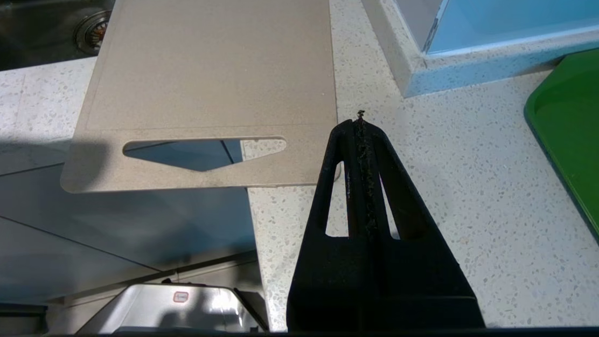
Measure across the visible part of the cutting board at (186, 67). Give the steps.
Real size ≈ 25.1 cm
Endpoints: (93, 71), (333, 63)
Size in pixels = sqrt((333 - 93)^2 + (71 - 63)^2) = 240 px
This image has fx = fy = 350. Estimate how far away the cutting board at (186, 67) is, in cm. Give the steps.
Distance = focal length * real size / size in pixels = 350 * 25.1 / 240 = 36.6 cm
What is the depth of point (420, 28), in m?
0.32
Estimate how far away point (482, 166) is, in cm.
32.9
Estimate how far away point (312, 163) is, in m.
0.32
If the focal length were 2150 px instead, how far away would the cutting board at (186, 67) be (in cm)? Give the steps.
Distance = focal length * real size / size in pixels = 2150 * 25.1 / 240 = 224.9 cm
